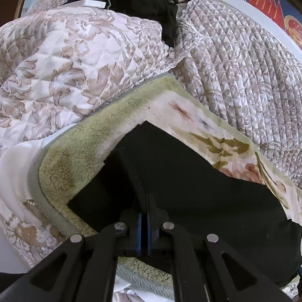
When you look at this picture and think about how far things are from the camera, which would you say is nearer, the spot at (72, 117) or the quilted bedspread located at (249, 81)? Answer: The spot at (72, 117)
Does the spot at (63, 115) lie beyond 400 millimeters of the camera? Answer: No
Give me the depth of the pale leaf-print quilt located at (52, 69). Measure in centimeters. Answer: Approximately 12.1 centimeters
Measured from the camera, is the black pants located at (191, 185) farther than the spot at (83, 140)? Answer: Yes
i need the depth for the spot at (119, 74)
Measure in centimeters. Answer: Approximately 20.6 centimeters
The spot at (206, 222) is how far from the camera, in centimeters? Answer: Approximately 14.6 centimeters
